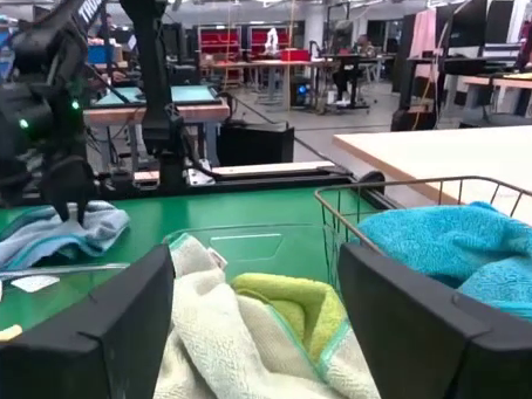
The gap from the gripper tips to the blue towel at 465,245 is around 273 millimetres.
